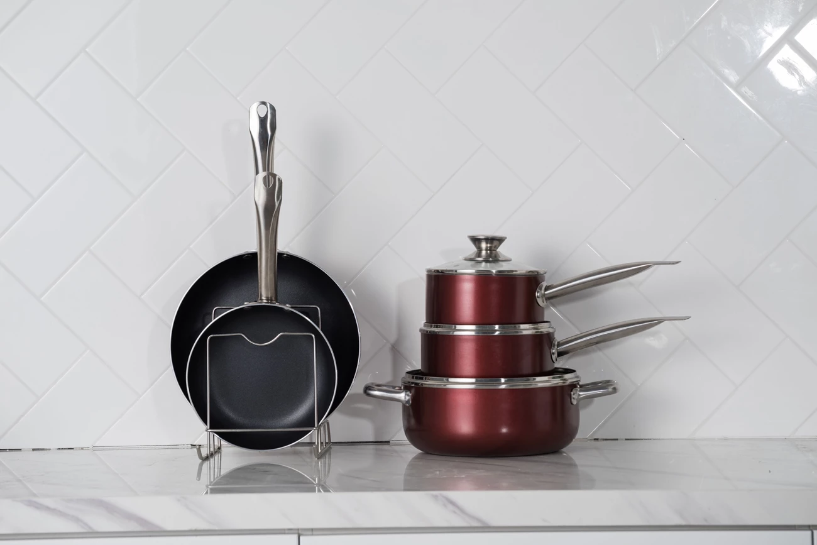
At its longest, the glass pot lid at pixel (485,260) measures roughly 0.16m.
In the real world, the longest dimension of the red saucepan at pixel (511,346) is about 0.36m.
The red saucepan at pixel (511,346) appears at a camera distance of 1.52m.
